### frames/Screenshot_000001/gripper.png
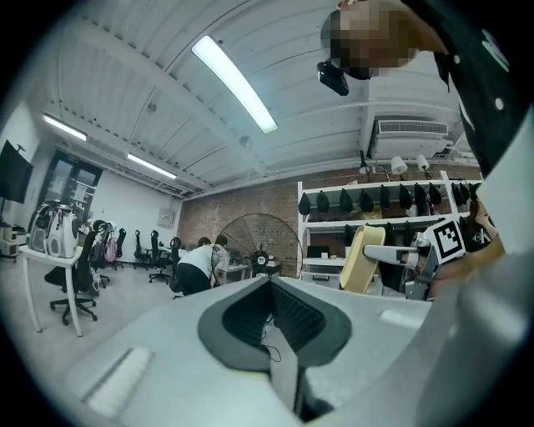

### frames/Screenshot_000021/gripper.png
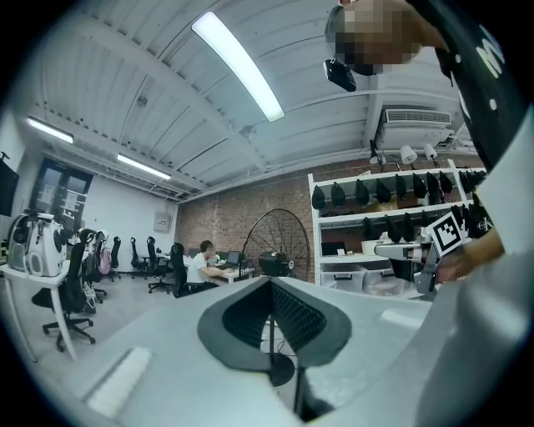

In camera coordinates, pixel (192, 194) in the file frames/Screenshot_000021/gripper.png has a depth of 347 centimetres.
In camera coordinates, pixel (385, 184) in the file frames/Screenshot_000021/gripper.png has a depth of 109 centimetres.
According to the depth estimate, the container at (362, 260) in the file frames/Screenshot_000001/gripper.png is 21 centimetres from the camera.
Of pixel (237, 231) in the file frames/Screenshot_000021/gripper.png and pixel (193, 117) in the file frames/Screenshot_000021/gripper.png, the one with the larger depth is pixel (237, 231) in the file frames/Screenshot_000021/gripper.png.
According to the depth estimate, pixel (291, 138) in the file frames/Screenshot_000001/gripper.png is 185 centimetres from the camera.
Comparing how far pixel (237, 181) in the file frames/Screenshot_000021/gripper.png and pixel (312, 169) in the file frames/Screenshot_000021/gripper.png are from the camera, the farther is pixel (237, 181) in the file frames/Screenshot_000021/gripper.png.
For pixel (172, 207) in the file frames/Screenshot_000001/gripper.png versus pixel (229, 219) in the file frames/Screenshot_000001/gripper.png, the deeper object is pixel (172, 207) in the file frames/Screenshot_000001/gripper.png.
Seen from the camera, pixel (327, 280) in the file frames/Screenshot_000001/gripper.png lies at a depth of 107 centimetres.
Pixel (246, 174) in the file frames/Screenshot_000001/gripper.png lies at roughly 302 centimetres from the camera.
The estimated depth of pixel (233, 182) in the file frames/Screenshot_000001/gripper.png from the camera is 291 centimetres.
